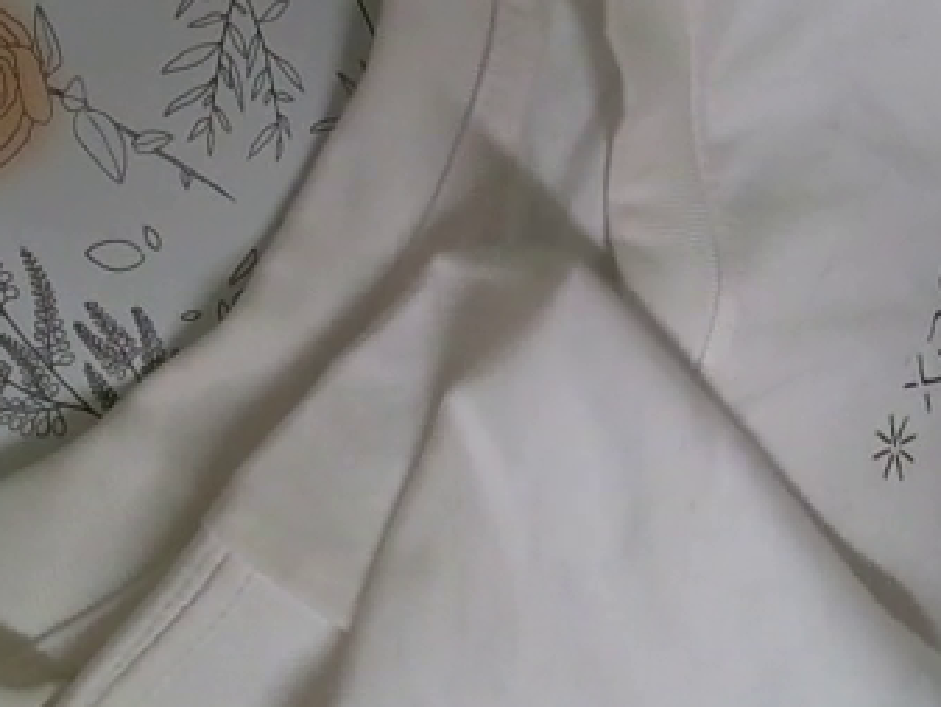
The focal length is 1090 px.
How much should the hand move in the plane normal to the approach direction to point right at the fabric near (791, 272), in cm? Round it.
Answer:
right by 8 centimetres and down by 5 centimetres
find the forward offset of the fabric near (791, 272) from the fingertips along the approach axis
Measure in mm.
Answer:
159 millimetres
